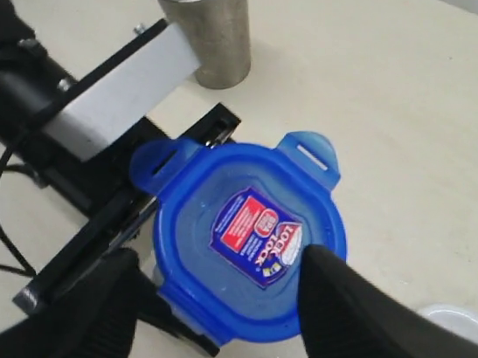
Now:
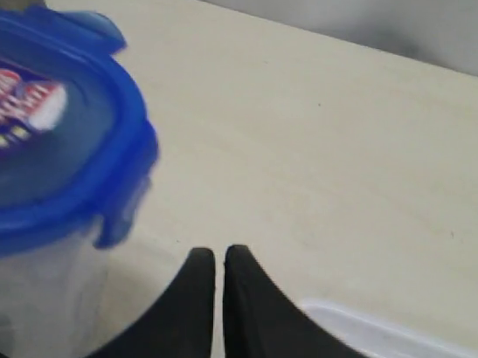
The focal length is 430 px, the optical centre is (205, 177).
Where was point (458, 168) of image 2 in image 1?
out of view
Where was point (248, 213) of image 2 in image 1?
[405, 215]
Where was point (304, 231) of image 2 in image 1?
[460, 245]
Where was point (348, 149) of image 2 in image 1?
out of view
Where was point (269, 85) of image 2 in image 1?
[450, 82]
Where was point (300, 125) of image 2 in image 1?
[477, 132]
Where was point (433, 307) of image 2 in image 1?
out of view
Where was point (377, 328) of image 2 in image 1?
out of view
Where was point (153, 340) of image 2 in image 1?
on the gripper
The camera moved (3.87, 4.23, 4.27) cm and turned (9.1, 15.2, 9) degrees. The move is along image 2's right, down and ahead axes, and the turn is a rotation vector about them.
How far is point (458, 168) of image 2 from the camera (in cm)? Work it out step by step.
In image 1: out of view, so can't triangulate
Estimated depth ~ 34.0 cm
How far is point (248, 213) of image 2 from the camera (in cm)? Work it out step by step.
In image 1: (405, 215)
Lens distortion: small
Without the rotation = (405, 215) rotated by (-9.1, -15.2, -9) degrees = (290, 258)
Disparity in y = 258 - 213 = 45 px
Pixels from centre = 258 - 177 = 81 px
Depth = (focal length * move down - pixels from centre * move ahead) / disparity = (430 * 4.23 - 81 * 4.27) / 45 = (1818.9 - 345.87) / 45 = 1473.03 / 45 = 32.7 cm
